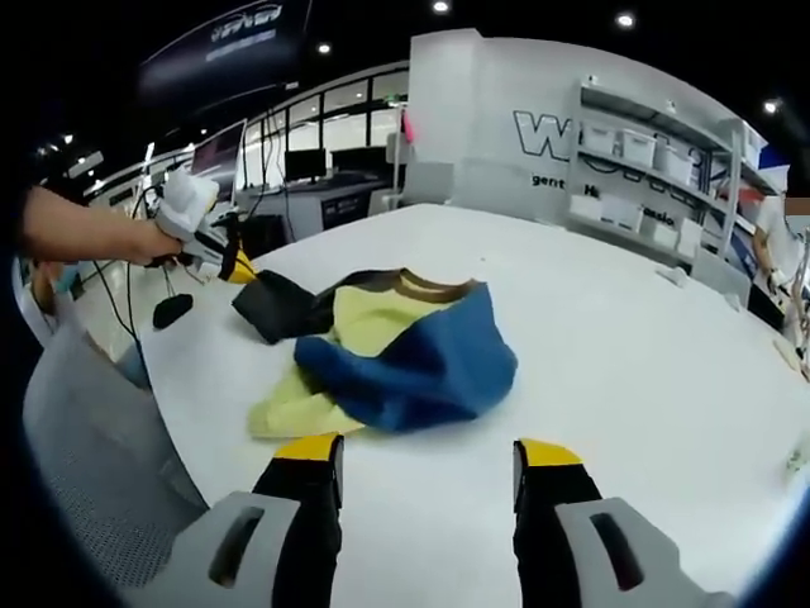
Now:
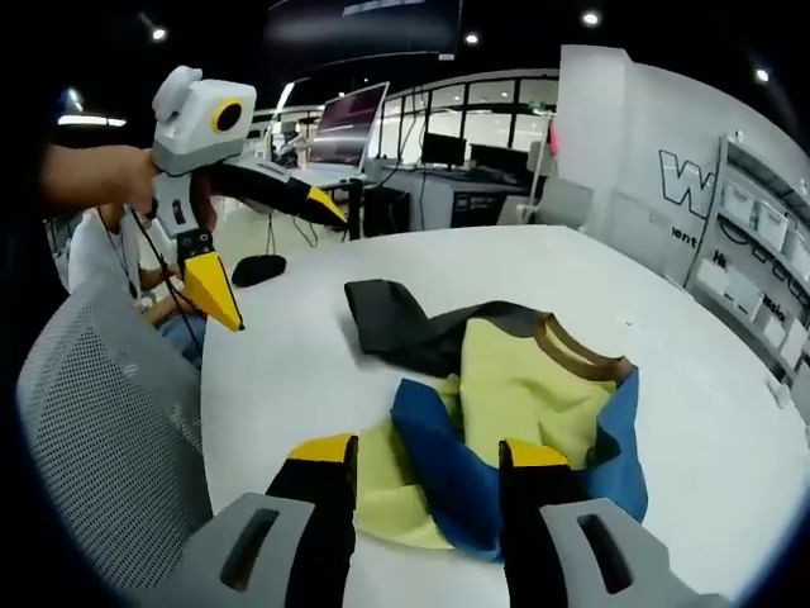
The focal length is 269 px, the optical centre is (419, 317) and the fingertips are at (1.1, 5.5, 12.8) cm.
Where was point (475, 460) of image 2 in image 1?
[355, 359]
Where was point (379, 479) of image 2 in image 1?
[293, 396]
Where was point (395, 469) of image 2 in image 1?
[305, 388]
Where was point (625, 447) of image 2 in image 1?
[482, 334]
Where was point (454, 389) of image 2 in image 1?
[336, 335]
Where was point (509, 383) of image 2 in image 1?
[376, 322]
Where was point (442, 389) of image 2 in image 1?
[327, 337]
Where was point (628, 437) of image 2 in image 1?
[487, 330]
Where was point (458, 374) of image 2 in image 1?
[334, 325]
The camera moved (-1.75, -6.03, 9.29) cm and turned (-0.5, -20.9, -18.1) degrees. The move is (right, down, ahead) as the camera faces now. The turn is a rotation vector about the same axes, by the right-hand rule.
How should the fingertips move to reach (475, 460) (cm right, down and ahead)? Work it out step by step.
Match in image 1: (355, 359)
Lens distortion: too large to triangulate
Estimated depth ≈ 13.4 cm
Right of the camera ≈ 3.1 cm
Down from the camera ≈ 8.1 cm
Offset = (right, down, depth) - fingertips = (3.1, 8.1, 13.4) - (1.1, 5.5, 12.8) = (2.0, 2.6, 0.6) cm
If I closed now, would that point be between the fingertips? no
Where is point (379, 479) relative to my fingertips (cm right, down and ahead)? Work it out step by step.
Match in image 1: (293, 396)
Lens distortion: too large to triangulate
Estimated depth ≈ 15.4 cm
Right of the camera ≈ -2.7 cm
Down from the camera ≈ 10.8 cm
Offset = (right, down, depth) - fingertips = (-2.7, 10.8, 15.4) - (1.1, 5.5, 12.8) = (-3.8, 5.3, 2.6) cm
If I closed now, would that point be between the fingertips? no
